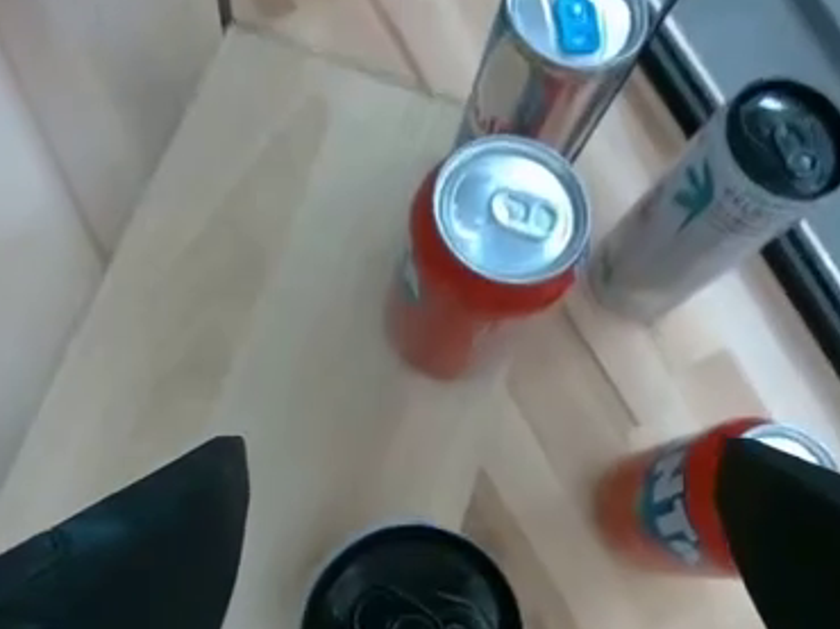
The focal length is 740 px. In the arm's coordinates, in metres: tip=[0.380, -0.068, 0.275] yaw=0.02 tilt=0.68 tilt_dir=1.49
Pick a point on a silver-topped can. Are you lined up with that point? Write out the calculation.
Silver-topped can: pixel (575, 14)
Spot straight below the gripper: (447, 526)
Gap right in the picture: about 0.047 m
Gap up in the picture: about 0.178 m
Picture right, in the arm's axes = (cos(yaw), sin(yaw)) = (cos(0.02), sin(0.02)) = (1.000, 0.020)
Picture up, in the arm's axes = (-sin(yaw), cos(yaw)) = (-0.020, 1.000)
Move = gap right * picture right + gap up * picture up = 0.047 * (1.000, 0.020) + 0.178 * (-0.020, 1.000) = (0.043, 0.179) m
Goal = tip + move = (0.380, -0.068) + (0.043, 0.179) = (0.423, 0.111) m
Distance to move = sqrt(0.043^2 + 0.179^2) = 0.184 m
Lined up (within 0.02 m)? 0.184 >= 0.02, so no
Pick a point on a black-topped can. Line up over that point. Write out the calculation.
Black-topped can: pixel (414, 616)
Spot straight below the gripper: (447, 526)
Gap right in the picture: about -0.008 m
Gap up in the picture: about -0.021 m
Picture right, in the arm's axes = (cos(yaw), sin(yaw)) = (cos(0.02), sin(0.02)) = (1.000, 0.020)
Picture up, in the arm's axes = (-sin(yaw), cos(yaw)) = (-0.020, 1.000)
Move = gap right * picture right + gap up * picture up = -0.008 * (1.000, 0.020) + (-0.021) * (-0.020, 1.000) = (-0.008, -0.021) m
Goal = tip + move = (0.380, -0.068) + (-0.008, -0.021) = (0.372, -0.089) m
Distance to move = sqrt((-0.008)^2 + (-0.021)^2) = 0.022 m
Lined up to begin with (within 0.02 m)? 0.022 >= 0.02, so no
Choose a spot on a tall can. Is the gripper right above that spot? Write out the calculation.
Tall can: pixel (766, 160)
Spot straight below the gripper: (447, 526)
Gap right in the picture: about 0.129 m
Gap up in the picture: about 0.144 m
Picture right, in the arm's axes = (cos(yaw), sin(yaw)) = (cos(0.02), sin(0.02)) = (1.000, 0.020)
Picture up, in the arm's axes = (-sin(yaw), cos(yaw)) = (-0.020, 1.000)
Move = gap right * picture right + gap up * picture up = 0.129 * (1.000, 0.020) + 0.144 * (-0.020, 1.000) = (0.126, 0.147) m
Goal = tip + move = (0.380, -0.068) + (0.126, 0.147) = (0.506, 0.079) m
Distance to move = sqrt(0.126^2 + 0.147^2) = 0.194 m
Lined up (within 0.02 m)? 0.194 >= 0.02, so no
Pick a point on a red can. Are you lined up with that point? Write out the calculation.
Red can: pixel (659, 525)
Spot straight below the gripper: (447, 526)
Gap right in the picture: about 0.104 m
Gap up in the picture: about 0.012 m
Picture right, in the arm's axes = (cos(yaw), sin(yaw)) = (cos(0.02), sin(0.02)) = (1.000, 0.020)
Picture up, in the arm's axes = (-sin(yaw), cos(yaw)) = (-0.020, 1.000)
Move = gap right * picture right + gap up * picture up = 0.104 * (1.000, 0.020) + 0.012 * (-0.020, 1.000) = (0.104, 0.014) m
Goal = tip + move = (0.380, -0.068) + (0.104, 0.014) = (0.484, -0.054) m
Distance to move = sqrt(0.104^2 + 0.014^2) = 0.105 m
Lined up (within 0.02 m)? 0.105 >= 0.02, so no
